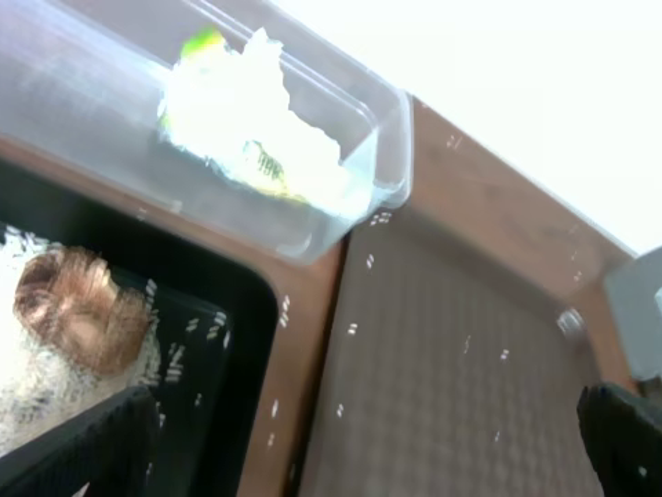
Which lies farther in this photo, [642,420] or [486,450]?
[486,450]

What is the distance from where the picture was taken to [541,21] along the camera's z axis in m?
0.48

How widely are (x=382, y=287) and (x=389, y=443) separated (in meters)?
0.12

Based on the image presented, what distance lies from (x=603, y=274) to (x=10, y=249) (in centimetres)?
64.7

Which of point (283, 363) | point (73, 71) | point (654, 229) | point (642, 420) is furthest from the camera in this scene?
point (654, 229)

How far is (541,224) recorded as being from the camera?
57.0cm

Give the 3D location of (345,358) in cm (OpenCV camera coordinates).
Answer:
(1.0, 7.2, 29.4)

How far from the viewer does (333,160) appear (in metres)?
0.31

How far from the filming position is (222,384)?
0.24 m

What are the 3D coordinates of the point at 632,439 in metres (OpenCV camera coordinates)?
(0.053, 0.034, 0.073)

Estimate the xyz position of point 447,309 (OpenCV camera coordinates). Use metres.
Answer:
(0.100, 0.052, 0.375)

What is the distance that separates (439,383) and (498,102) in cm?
39.8

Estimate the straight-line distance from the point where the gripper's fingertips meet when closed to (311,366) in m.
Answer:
0.19

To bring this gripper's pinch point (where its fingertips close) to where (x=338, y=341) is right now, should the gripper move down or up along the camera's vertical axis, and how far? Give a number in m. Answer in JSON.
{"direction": "down", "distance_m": 0.028}

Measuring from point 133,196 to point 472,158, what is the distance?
0.42 meters

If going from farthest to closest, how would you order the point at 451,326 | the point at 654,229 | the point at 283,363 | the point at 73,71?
the point at 654,229 > the point at 451,326 > the point at 73,71 > the point at 283,363

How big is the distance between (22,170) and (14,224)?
0.112ft

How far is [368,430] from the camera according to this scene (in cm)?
27.4

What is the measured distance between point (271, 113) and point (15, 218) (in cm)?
15.7

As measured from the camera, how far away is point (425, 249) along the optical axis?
0.40 metres

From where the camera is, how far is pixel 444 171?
0.50 metres

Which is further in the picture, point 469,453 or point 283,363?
point 469,453

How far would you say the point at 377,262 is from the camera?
0.36 metres

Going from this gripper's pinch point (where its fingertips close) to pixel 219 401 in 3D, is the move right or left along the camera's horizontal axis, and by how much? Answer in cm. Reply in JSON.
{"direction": "left", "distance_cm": 6.4}

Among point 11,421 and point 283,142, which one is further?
point 283,142

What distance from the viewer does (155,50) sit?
0.32 metres

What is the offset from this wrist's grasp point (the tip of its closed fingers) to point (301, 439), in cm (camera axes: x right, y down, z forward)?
(-2.3, 7.2, 15.5)
